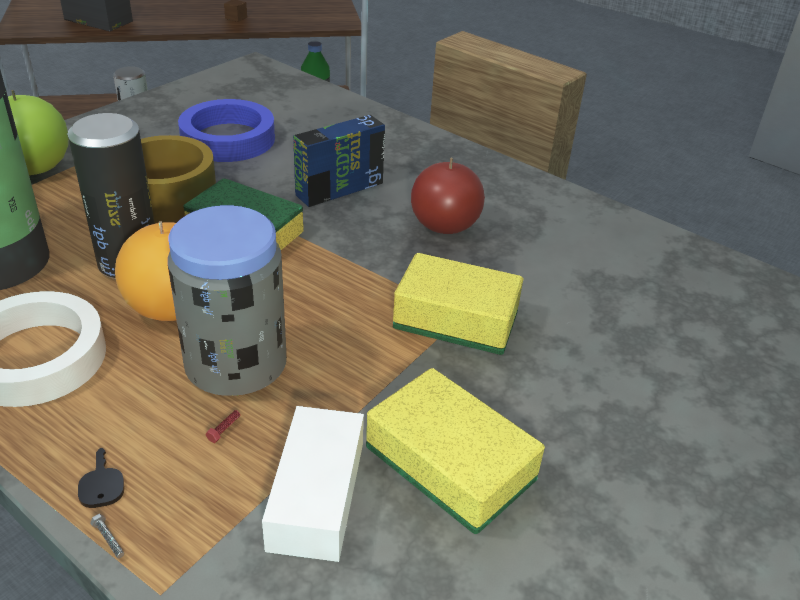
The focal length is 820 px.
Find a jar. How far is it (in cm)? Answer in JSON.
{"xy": [228, 299], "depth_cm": 53.8}
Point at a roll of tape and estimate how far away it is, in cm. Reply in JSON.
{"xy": [230, 115], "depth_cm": 93.1}
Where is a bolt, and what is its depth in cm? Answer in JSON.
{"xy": [221, 427], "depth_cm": 56.7}
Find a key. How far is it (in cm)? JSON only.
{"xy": [101, 484], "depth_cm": 52.8}
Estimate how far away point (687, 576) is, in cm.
50.1
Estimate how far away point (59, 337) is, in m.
0.641
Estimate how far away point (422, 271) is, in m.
0.668
